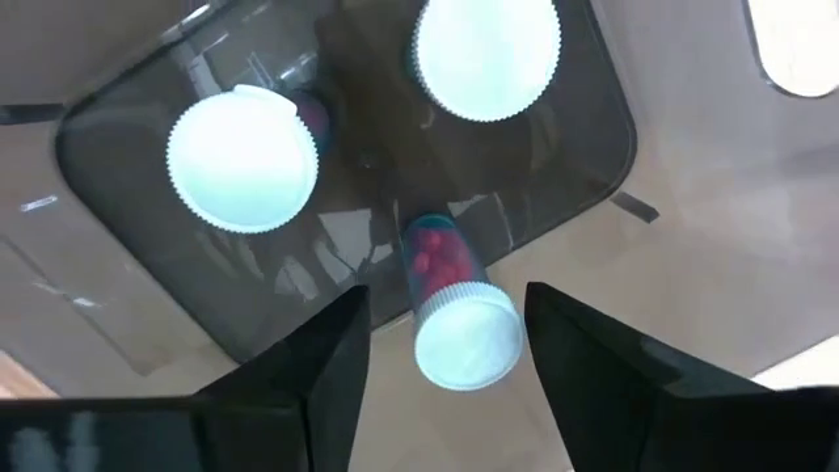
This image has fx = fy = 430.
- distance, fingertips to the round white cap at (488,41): 6 cm
